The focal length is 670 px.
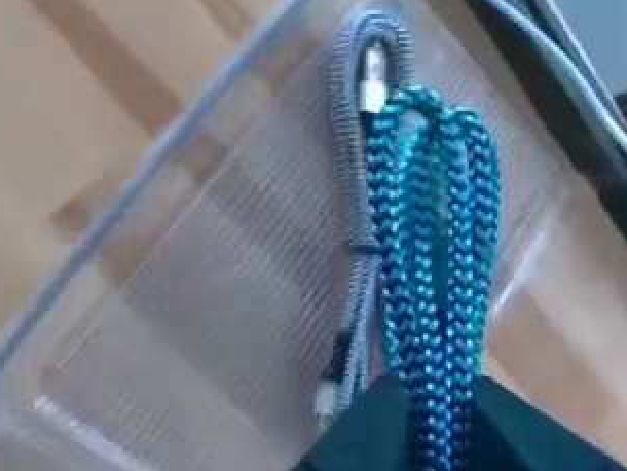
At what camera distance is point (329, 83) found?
0.834ft

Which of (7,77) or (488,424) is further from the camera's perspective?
(7,77)

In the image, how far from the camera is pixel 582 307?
31.2cm

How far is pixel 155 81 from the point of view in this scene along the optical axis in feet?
0.757

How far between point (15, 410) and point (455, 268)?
6.26 inches

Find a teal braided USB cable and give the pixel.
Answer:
[426, 225]

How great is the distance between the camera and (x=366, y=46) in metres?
0.255

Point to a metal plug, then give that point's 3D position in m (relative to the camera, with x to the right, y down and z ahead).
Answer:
(366, 89), at (0.021, -0.054, 0.251)

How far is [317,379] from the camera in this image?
0.811 ft

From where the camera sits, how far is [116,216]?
0.730 ft

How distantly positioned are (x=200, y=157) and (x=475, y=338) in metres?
0.155

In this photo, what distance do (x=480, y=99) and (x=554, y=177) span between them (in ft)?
0.180

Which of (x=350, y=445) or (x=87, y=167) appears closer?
(x=350, y=445)

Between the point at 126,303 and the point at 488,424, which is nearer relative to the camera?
the point at 488,424

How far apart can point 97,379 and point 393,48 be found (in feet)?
0.522

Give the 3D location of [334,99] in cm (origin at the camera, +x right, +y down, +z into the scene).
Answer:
(0.9, -5.0, 25.2)

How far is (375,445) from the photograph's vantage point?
7.6 cm

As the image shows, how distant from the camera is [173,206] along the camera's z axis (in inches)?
9.08

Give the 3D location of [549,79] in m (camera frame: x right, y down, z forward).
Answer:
(0.106, -0.069, 0.292)
